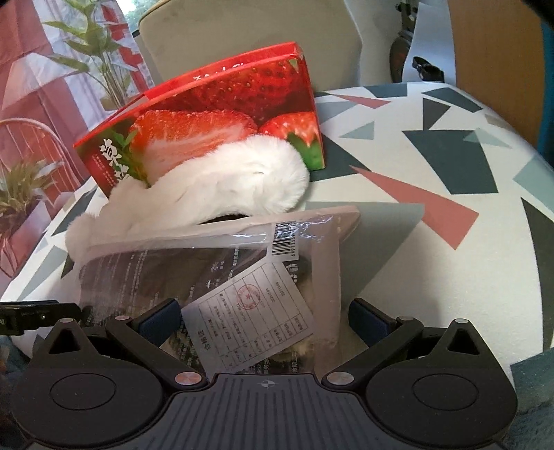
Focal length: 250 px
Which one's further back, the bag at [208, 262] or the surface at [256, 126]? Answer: surface at [256, 126]
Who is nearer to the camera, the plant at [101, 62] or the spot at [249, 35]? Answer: spot at [249, 35]
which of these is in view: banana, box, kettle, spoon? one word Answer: box
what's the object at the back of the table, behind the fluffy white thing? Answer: red box with strawberry pictures
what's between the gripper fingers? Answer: clear plastic package with a label
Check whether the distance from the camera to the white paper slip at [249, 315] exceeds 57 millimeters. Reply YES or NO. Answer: YES
